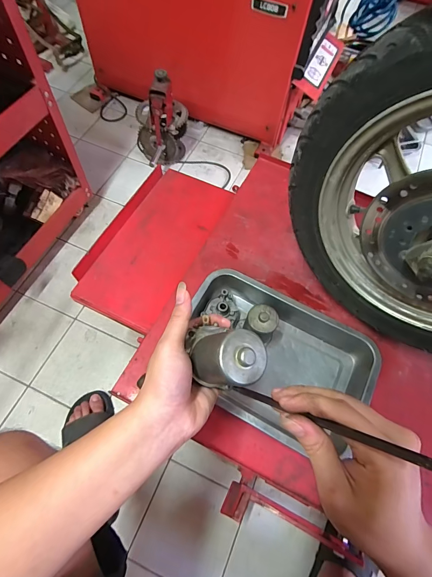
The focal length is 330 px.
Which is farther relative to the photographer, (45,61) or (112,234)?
(45,61)

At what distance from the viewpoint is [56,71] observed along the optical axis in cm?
136.5

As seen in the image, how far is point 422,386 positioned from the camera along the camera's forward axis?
0.538m

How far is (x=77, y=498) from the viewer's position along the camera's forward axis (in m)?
0.257

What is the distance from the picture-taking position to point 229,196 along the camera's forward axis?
27.38 inches

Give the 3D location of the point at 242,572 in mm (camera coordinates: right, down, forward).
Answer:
(55, 590, 677)

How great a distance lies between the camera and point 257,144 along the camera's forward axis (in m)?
1.215

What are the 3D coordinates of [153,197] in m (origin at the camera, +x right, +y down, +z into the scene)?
(-0.132, -0.192, 0.687)

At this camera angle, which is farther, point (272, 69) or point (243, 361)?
point (272, 69)

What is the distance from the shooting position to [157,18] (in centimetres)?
108.4

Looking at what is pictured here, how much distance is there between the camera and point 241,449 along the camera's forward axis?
48.1 cm

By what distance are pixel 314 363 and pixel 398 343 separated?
6.22 inches

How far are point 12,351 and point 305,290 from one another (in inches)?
29.70

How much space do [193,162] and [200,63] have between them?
0.362 meters

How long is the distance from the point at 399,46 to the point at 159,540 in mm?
902

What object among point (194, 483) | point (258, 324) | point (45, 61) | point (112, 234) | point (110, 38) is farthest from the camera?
point (45, 61)

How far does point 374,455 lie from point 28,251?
942 mm

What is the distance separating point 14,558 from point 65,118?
4.512 ft

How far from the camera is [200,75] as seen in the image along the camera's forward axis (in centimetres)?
120.1

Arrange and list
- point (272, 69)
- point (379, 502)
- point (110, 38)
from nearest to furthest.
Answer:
point (379, 502) → point (272, 69) → point (110, 38)

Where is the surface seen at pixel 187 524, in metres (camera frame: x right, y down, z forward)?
(-0.061, 0.510, 0.705)

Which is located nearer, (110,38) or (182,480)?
(182,480)

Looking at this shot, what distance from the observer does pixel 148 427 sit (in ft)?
0.916
